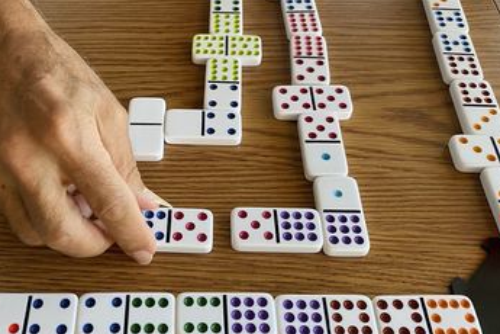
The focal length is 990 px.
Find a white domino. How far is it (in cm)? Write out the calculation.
Pixel: (426, 321)
Endpoints: (377, 318), (478, 326)
Span in pixels = sqrt((478 - 377)**2 + (326 - 318)**2) = 101 px
Actual span ~ 5.0 cm
Distance from the camera = focal length * actual span / span in pixels = 990 * 5.0 / 101 = 49.0 cm
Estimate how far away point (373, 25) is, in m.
0.646
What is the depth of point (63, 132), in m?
0.457
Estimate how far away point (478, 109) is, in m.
0.578
